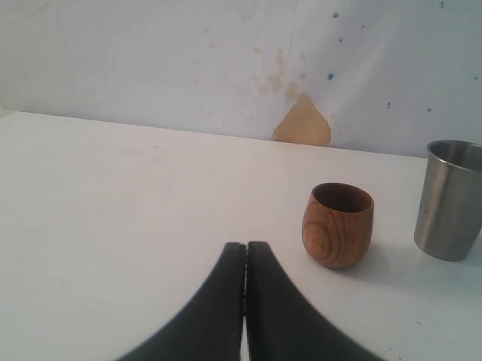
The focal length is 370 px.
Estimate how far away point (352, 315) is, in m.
0.29
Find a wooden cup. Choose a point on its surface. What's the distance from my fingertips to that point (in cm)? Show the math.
Where the fingertips would meet: pixel (244, 262), depth ≈ 12.0 cm
Wooden cup: pixel (339, 213), depth ≈ 30.4 cm
Ahead = object depth - fingertip depth = 30.4 - 12.0 = 18.4 cm
Right of the fingertips ≈ 8.0 cm
Down from the fingertips ≈ 0.9 cm
Distance = √(ahead² + right² + down²) = √(18.4² + 8.0² + 0.9²) = 20.1 cm
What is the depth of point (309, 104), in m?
0.59
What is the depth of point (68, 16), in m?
0.60
